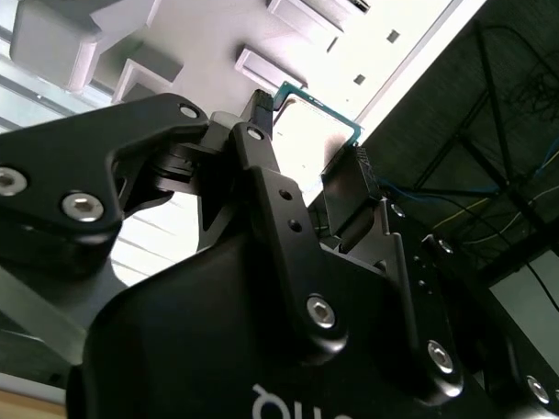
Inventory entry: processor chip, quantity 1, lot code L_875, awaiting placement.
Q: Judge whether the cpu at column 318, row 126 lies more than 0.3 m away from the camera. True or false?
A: False
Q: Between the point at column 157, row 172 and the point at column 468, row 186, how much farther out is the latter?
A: 1.237 m
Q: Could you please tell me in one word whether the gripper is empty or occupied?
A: Occupied
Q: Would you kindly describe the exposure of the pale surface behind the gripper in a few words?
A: Very bright, partly overexposed
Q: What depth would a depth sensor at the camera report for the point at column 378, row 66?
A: 0.294 m
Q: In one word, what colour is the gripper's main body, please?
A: Black
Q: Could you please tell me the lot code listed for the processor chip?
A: L_875
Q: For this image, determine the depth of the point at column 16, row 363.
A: 1.956 m
